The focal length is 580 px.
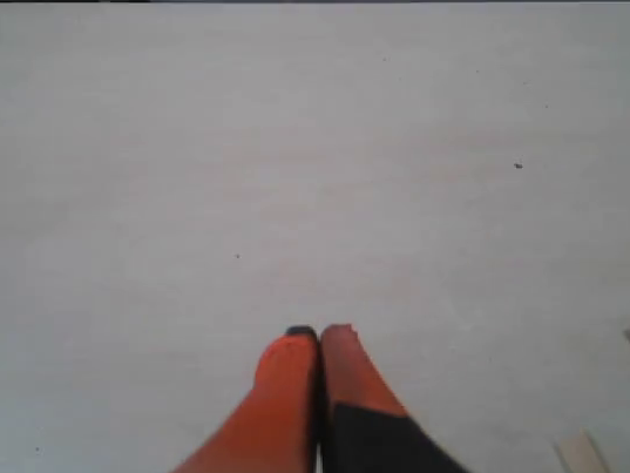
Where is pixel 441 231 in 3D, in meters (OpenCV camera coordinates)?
(0.089, -0.003, 0.407)

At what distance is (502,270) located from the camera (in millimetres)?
394

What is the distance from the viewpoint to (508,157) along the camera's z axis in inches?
17.65

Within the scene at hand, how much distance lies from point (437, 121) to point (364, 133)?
0.204ft

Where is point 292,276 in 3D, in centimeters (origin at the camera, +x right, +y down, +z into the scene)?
(-1.5, 2.6, 37.8)

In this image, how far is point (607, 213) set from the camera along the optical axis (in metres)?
0.427

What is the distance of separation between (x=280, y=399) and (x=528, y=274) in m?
0.342

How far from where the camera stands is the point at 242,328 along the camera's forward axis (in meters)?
0.356

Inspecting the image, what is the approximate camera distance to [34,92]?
444mm

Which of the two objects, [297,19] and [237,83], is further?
[297,19]

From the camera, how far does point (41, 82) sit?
0.449m

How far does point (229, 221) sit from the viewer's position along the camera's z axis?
0.396 m

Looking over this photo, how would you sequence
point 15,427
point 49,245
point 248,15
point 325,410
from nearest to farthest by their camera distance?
point 325,410 < point 15,427 < point 49,245 < point 248,15

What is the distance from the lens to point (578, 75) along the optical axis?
19.94 inches

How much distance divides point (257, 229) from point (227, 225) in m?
0.021

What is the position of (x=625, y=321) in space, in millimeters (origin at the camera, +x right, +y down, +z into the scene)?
(202, 55, 382)

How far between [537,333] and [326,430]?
1.005ft

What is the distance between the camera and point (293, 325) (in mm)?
359

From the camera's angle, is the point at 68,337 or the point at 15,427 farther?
the point at 68,337

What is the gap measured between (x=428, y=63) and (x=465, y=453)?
0.320 metres

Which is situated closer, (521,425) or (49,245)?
(521,425)

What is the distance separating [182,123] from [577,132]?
31.6cm

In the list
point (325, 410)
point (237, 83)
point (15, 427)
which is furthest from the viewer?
point (237, 83)
